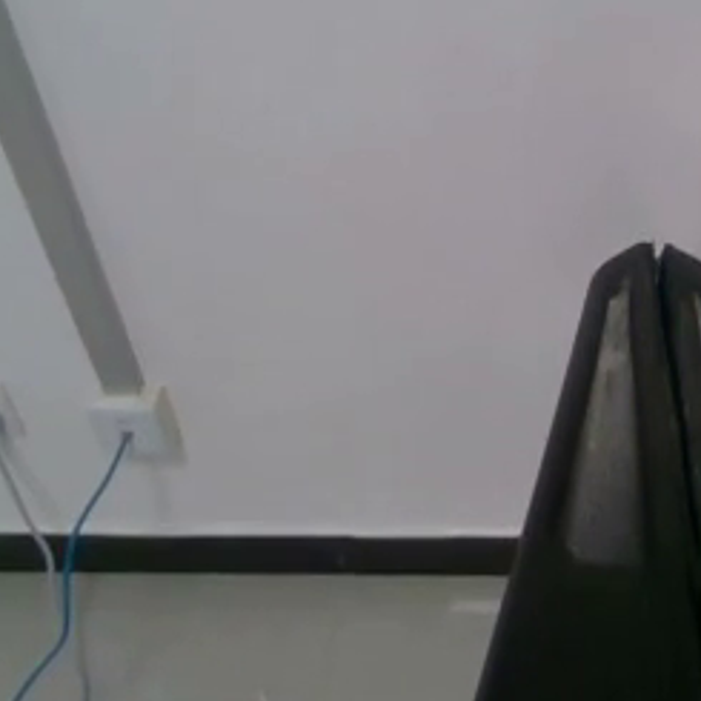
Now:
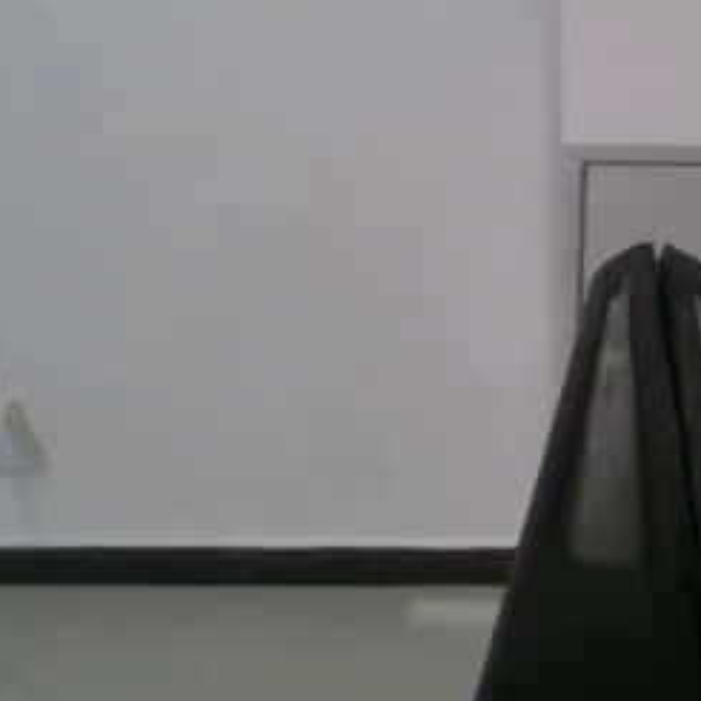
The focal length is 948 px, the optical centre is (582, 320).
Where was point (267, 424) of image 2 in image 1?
[408, 414]
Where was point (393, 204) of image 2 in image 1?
[561, 197]
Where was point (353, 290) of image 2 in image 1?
[510, 282]
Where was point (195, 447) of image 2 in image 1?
[335, 437]
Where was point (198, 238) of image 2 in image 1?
[366, 230]
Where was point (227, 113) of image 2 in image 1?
[410, 106]
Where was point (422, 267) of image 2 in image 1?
[581, 259]
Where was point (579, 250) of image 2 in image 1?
out of view
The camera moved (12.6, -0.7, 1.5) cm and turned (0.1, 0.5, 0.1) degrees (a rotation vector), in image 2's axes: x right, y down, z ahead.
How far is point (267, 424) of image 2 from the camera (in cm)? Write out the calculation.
Match in image 1: (408, 414)
Lens distortion: small
Corrected for the turn = (408, 414) rotated by (-0.1, -0.5, -0.1) degrees = (400, 416)
Shift in x = 400 − 267 = 133 px
Pixels from centre = 400 − 582 = -182 px
Depth = (focal length × move right − pixels from centre × move ahead) / shift = (948 × 12.6 − (-182) × 1.5) / 133 = (11944.8 − (-273)) / 133 = 12217.8 / 133 = 91.9 cm
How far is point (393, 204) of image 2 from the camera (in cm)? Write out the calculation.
Match in image 1: (561, 197)
Lens distortion: small
Corrected for the turn = (561, 197) rotated by (-0.1, -0.5, -0.1) degrees = (553, 199)
Shift in x = 553 − 393 = 160 px
Pixels from centre = 553 − 582 = -29 px
Depth = (focal length × move right − pixels from centre × move ahead) / shift = (948 × 12.6 − (-29) × 1.5) / 160 = (11944.8 − (-43.5)) / 160 = 11988.3 / 160 = 74.9 cm
